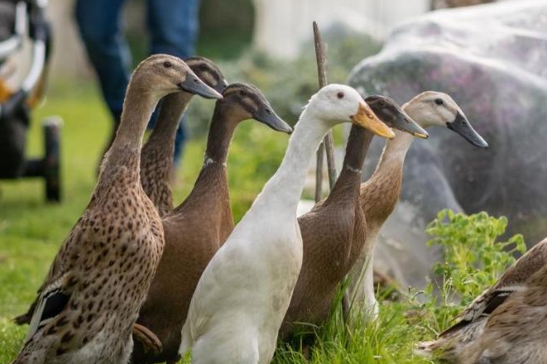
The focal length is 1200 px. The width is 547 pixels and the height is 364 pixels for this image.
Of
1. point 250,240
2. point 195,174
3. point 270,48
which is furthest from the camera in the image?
point 270,48

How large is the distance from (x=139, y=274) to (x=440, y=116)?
45.7 inches

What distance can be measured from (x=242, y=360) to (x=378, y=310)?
80cm

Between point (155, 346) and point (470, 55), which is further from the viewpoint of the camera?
point (470, 55)

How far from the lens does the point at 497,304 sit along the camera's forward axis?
3379 mm

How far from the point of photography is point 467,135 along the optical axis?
3.76 metres

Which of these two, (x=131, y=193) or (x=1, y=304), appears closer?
(x=131, y=193)

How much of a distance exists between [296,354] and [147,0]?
148 inches

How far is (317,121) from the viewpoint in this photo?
3.16 metres

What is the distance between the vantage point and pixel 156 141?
12.5 feet

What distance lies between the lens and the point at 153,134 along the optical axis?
12.5 ft

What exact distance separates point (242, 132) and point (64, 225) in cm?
112

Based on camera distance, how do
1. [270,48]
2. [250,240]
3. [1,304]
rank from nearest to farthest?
[250,240] → [1,304] → [270,48]

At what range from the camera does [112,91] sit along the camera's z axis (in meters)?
6.96

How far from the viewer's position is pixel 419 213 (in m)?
4.43

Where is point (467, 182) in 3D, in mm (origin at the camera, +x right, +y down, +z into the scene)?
(737, 2, 4600)

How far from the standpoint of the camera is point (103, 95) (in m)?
7.04

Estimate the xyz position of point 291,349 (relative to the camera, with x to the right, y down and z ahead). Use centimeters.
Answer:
(5, 49, 349)

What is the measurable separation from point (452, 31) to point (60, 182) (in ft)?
9.67

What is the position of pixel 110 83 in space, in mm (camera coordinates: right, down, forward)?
(-949, -571, 6933)

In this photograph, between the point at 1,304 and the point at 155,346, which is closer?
the point at 155,346

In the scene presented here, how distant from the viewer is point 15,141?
6368mm

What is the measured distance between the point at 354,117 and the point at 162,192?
90cm
